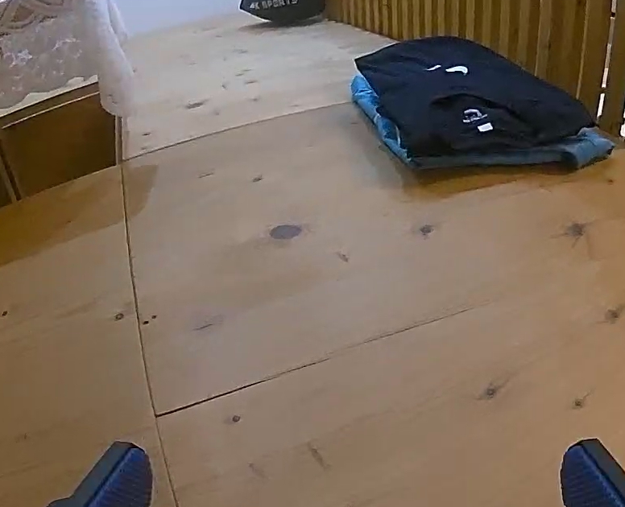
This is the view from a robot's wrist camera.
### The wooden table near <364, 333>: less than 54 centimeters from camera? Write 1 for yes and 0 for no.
1

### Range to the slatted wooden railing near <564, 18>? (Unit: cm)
62.7

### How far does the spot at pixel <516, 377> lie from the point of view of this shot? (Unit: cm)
31.3

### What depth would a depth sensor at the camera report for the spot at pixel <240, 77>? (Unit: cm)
99.4

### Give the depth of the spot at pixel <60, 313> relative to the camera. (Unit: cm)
42.7

